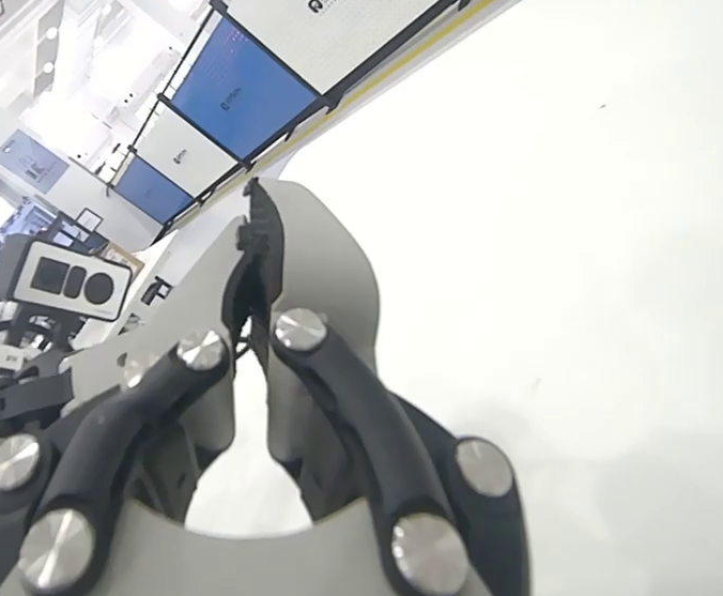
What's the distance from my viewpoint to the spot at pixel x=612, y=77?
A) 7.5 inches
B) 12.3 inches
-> B
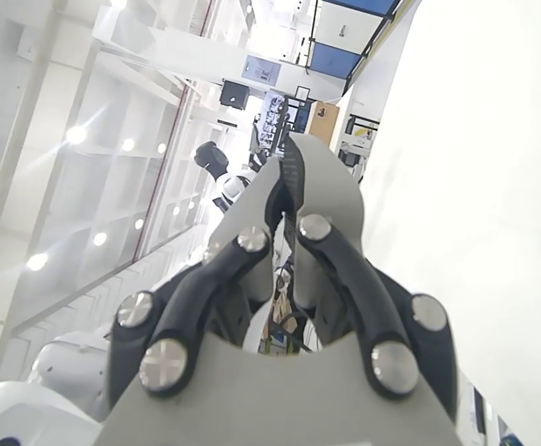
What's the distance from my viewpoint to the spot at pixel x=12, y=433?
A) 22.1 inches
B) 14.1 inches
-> B
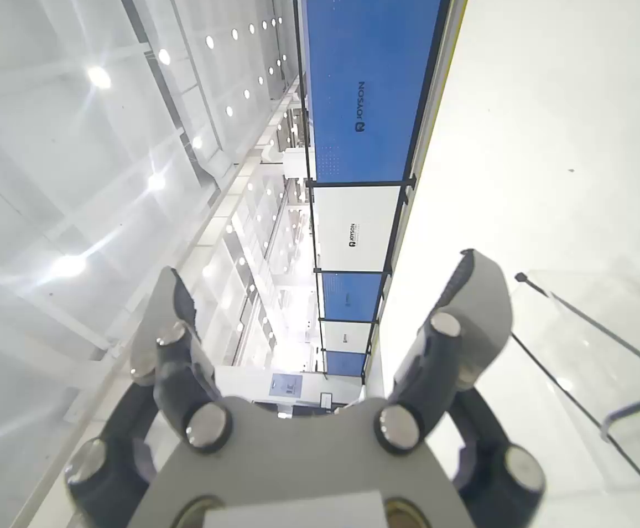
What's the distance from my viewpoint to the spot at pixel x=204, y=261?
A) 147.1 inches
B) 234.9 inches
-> B
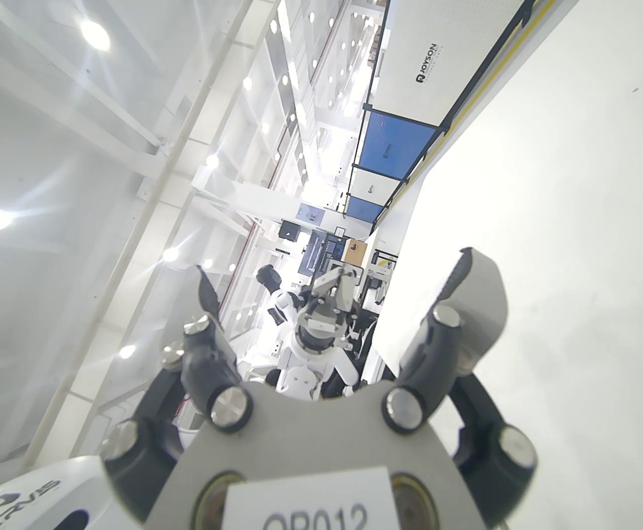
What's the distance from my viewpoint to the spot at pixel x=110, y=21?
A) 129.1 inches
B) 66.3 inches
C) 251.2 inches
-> A
